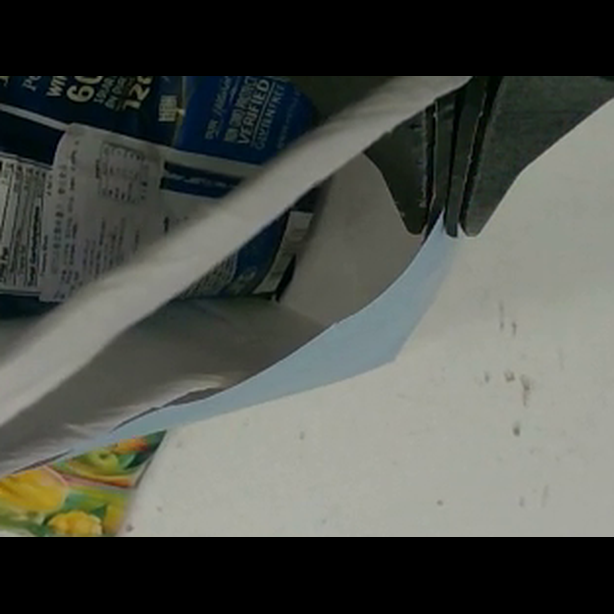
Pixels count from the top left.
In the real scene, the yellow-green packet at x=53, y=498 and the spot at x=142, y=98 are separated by 0.256 m, point to point.
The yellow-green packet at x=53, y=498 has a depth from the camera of 0.463 m.
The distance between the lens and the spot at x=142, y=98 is 0.318 m.
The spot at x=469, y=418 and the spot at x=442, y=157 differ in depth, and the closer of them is the spot at x=442, y=157.
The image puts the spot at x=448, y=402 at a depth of 0.472 m.
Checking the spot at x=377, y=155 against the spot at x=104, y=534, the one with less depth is the spot at x=377, y=155.
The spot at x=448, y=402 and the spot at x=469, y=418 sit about 0.018 m from each other.
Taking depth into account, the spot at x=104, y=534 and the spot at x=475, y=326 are 0.260 m apart.
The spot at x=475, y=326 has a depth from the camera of 0.454 m.
